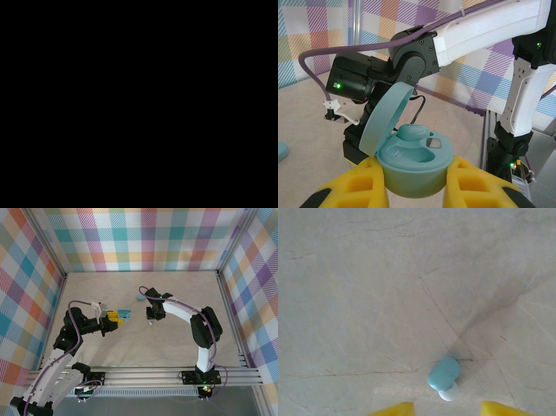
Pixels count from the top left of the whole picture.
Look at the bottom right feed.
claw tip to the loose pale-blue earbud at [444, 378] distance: 4.5 cm
